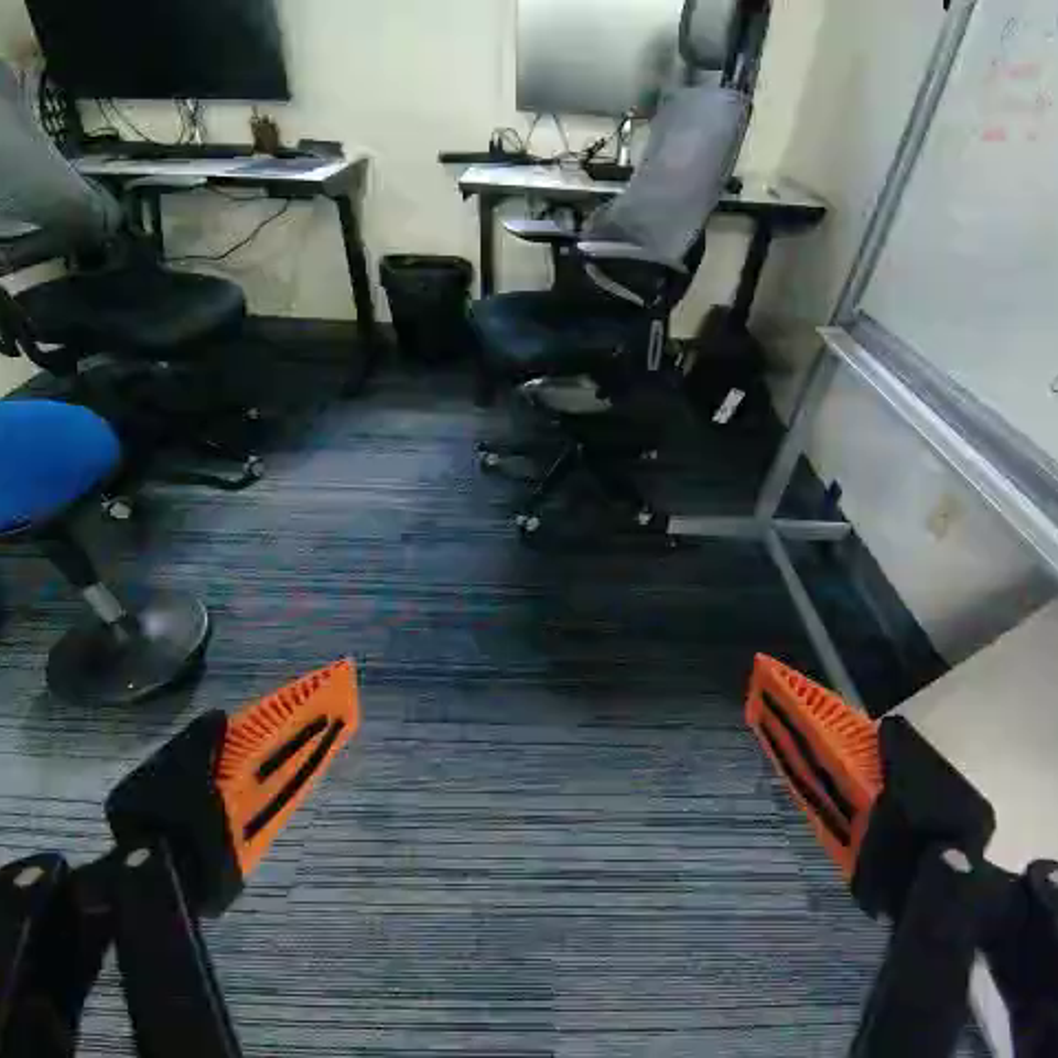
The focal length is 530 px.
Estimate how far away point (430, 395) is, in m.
2.154
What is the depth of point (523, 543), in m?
1.532
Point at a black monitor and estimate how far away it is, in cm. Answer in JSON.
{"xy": [162, 51], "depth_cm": 173.0}
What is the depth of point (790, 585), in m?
1.346
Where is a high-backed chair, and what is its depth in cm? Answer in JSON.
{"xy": [131, 316], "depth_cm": 130.9}
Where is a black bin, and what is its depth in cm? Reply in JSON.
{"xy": [426, 307], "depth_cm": 219.9}
